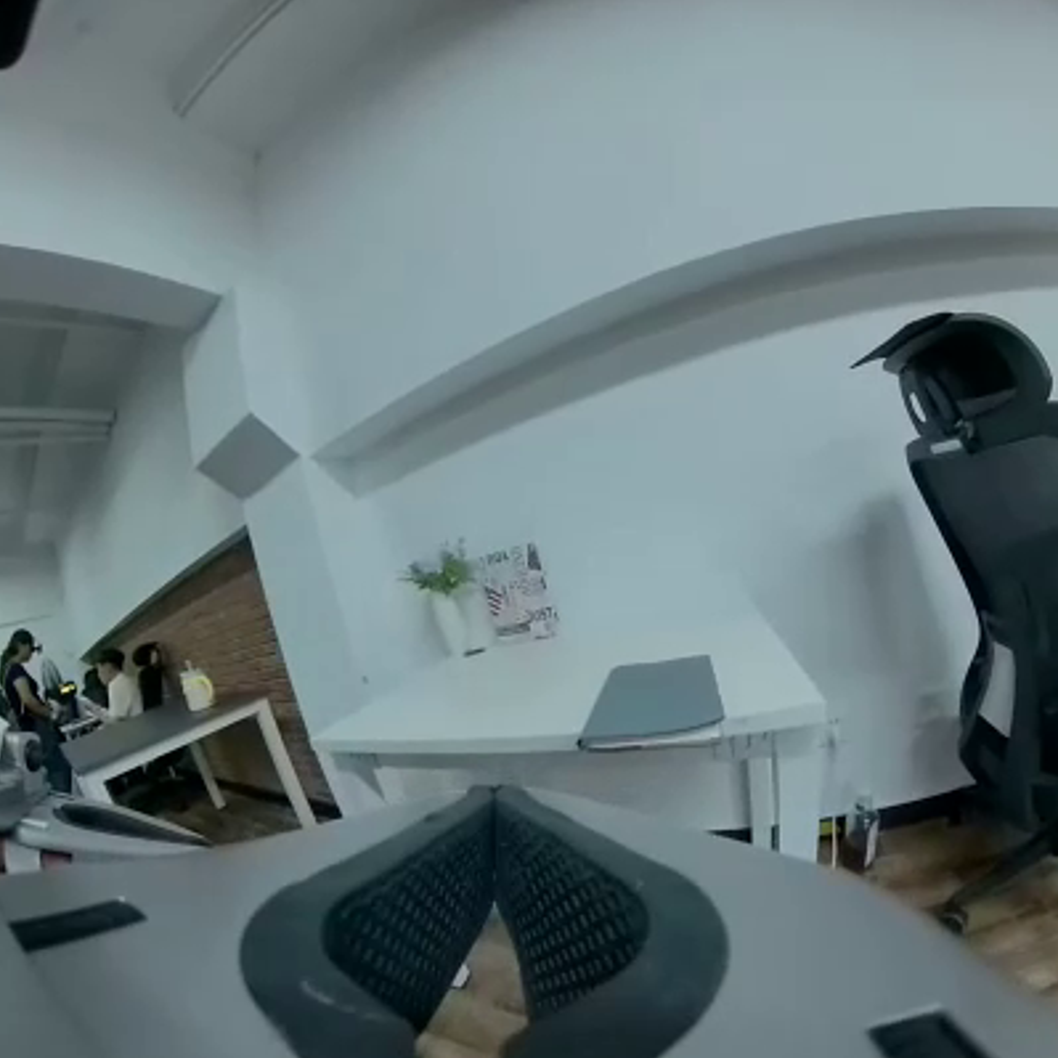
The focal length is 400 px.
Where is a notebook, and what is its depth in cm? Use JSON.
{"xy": [653, 698], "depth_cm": 47.1}
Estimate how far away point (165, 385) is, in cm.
169.4
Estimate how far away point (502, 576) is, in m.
1.066
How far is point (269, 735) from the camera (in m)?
1.516
